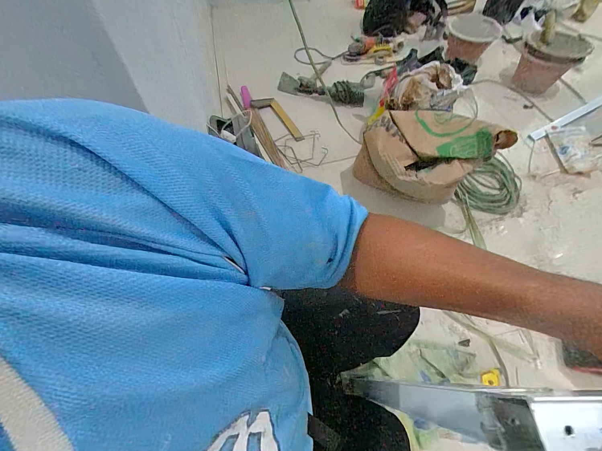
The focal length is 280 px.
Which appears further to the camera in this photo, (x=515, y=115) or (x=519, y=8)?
(x=519, y=8)

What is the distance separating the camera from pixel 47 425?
11.4 centimetres

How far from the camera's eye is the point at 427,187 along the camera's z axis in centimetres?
81.0

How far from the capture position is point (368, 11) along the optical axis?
1786 millimetres

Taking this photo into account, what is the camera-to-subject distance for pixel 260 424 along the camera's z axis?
24.2 cm

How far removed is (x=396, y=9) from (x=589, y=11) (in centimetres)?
103.7

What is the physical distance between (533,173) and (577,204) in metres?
0.18

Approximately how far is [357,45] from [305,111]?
0.44 m

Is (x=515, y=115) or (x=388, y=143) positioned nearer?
(x=388, y=143)

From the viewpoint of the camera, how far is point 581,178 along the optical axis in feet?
3.45

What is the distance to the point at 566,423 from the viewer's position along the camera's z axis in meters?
0.16

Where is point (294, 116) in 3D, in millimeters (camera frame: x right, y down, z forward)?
(-34, -591, 1518)

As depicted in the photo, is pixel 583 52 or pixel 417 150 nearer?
pixel 417 150

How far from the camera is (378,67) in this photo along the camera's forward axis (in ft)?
4.92

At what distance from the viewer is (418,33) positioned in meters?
1.62

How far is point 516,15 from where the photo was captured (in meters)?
1.68

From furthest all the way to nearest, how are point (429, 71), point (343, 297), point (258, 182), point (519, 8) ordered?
point (519, 8) → point (429, 71) → point (343, 297) → point (258, 182)

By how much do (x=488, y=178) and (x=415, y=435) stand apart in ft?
2.87

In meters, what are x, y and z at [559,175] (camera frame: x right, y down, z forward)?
(0.986, -0.192, 1.072)

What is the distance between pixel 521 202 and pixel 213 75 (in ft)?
4.65

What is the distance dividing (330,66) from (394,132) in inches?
34.69

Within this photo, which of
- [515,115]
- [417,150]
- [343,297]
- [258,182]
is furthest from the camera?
[515,115]

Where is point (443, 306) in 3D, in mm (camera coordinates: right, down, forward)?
(142, 81, 280)
